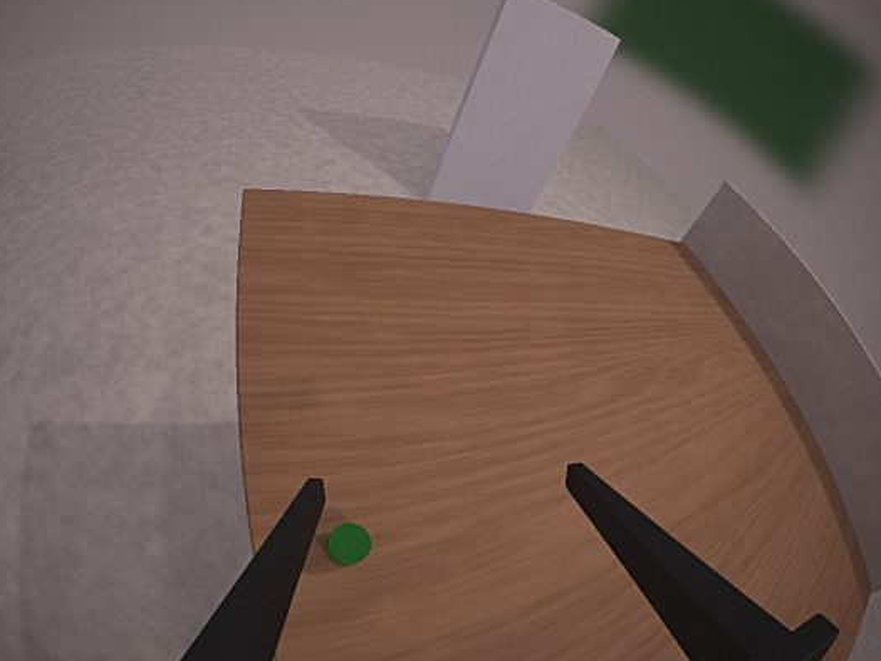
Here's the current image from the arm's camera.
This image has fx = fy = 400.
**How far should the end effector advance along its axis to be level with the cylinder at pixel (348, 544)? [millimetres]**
78 mm

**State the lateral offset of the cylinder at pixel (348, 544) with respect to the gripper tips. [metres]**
0.043 m left

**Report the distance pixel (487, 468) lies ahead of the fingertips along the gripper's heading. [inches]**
6.1 in

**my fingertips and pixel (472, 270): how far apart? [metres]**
0.324 m

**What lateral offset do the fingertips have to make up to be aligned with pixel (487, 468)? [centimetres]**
4.6 cm right

